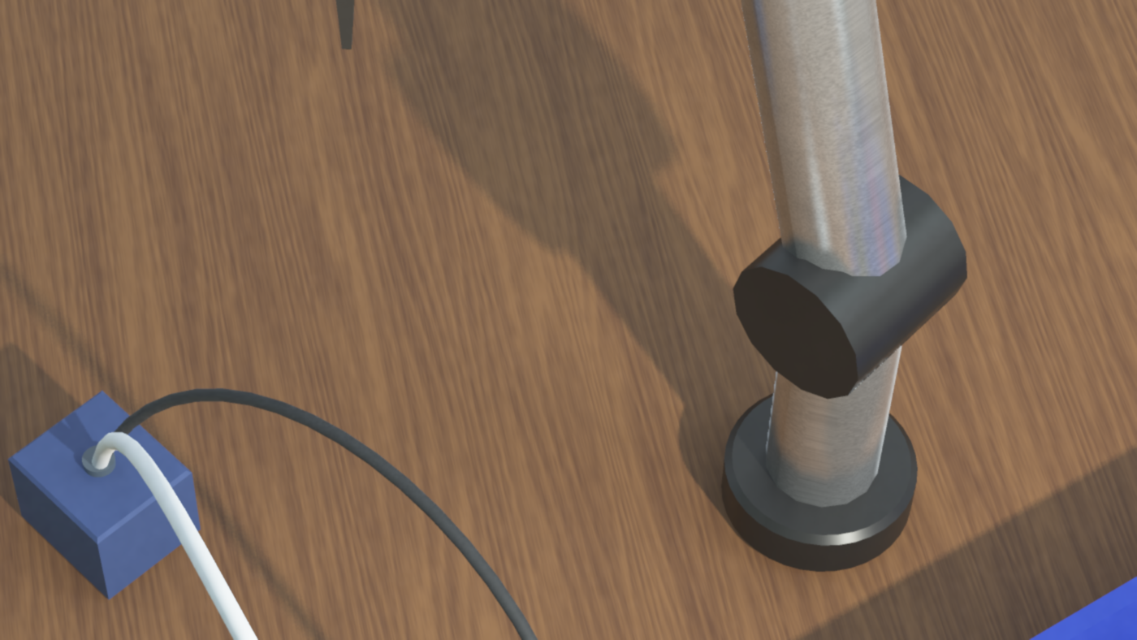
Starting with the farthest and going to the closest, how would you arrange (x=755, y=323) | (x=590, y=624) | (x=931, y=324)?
(x=931, y=324), (x=590, y=624), (x=755, y=323)

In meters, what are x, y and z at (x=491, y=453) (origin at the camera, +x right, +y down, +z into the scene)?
(-0.043, 0.076, 1.619)

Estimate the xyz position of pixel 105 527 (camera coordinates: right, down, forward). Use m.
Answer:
(-0.245, 0.110, 1.512)

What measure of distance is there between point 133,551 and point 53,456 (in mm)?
67

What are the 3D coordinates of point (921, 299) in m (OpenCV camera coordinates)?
(0.177, -0.010, 1.429)

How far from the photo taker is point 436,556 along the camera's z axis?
1577 mm

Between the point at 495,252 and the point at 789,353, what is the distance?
30.8 cm

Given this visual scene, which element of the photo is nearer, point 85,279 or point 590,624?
point 590,624

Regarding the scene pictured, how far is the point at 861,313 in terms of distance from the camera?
140.3cm

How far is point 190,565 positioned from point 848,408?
1.226 feet

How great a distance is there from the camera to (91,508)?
151.9cm

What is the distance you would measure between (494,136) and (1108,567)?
18.21 inches

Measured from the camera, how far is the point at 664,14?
1.825 metres

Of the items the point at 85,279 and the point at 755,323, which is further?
the point at 85,279

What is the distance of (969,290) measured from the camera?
1696 mm

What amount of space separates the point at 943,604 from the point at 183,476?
1.377ft

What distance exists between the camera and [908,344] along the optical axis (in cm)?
167.1

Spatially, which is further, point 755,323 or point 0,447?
point 0,447

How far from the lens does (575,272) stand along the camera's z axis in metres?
1.698

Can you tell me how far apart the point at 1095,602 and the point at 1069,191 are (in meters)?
0.348

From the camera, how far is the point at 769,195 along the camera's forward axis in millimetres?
1737

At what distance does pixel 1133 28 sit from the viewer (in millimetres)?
1827

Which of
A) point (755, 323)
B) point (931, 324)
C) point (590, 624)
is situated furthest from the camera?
point (931, 324)
